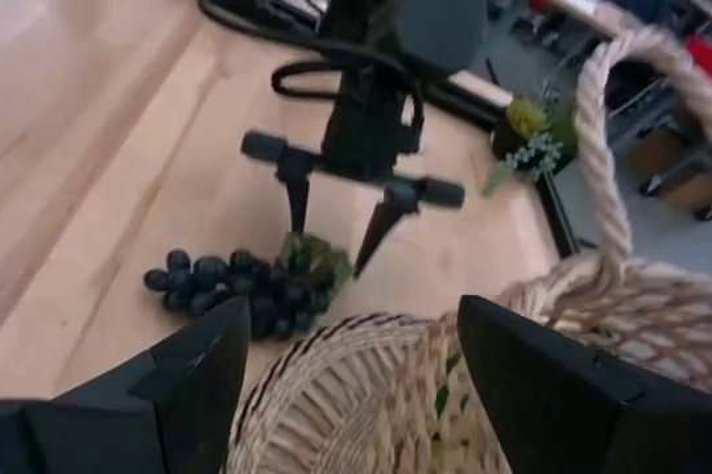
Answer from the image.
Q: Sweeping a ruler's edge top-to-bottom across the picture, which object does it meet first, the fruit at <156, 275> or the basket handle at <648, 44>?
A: The basket handle.
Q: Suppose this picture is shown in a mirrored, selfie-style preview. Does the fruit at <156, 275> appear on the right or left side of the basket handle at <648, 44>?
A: Right.
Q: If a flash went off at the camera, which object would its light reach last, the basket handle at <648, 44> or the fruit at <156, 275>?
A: The fruit.
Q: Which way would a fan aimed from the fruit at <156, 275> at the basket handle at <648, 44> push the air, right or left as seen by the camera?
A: Right.
